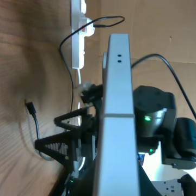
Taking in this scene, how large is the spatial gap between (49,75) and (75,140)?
0.21m

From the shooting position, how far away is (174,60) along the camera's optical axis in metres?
0.88

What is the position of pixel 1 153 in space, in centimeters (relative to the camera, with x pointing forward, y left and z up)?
(28.9, 14.9, -8.7)

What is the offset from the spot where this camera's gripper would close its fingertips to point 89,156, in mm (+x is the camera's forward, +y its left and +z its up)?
(192, 21, -60)

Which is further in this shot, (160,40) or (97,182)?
(160,40)

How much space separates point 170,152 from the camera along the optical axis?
0.903 feet

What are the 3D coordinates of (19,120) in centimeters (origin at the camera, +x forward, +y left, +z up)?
(32.5, 13.8, -4.0)

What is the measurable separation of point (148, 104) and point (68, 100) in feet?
1.18

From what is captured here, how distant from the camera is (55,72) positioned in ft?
1.50

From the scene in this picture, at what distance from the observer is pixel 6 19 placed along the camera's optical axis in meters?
0.27

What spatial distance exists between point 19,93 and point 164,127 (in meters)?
0.25

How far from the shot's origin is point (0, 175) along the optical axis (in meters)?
0.29

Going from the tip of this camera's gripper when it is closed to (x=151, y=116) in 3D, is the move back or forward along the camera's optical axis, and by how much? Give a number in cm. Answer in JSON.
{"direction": "forward", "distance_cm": 14.4}

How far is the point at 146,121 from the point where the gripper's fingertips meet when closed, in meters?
0.16

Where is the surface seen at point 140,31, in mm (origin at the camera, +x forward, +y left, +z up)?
(879, -214, 338)

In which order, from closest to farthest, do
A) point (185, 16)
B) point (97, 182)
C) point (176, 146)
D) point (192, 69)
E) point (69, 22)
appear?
point (97, 182)
point (176, 146)
point (69, 22)
point (185, 16)
point (192, 69)

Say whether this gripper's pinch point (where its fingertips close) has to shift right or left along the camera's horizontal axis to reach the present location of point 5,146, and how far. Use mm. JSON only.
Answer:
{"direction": "left", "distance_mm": 155}

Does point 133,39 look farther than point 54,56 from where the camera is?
Yes

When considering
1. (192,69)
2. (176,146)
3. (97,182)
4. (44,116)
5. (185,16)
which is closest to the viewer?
(97,182)

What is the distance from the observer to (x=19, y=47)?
0.30 m

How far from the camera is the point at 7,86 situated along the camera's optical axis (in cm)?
28.6

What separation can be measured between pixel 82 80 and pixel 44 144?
43.1 cm

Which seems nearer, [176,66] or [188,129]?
[188,129]

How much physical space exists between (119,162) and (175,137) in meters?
0.26

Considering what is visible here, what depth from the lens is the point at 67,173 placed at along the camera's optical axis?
584 mm

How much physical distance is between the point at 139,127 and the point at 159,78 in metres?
0.73

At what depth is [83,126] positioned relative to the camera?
0.29m
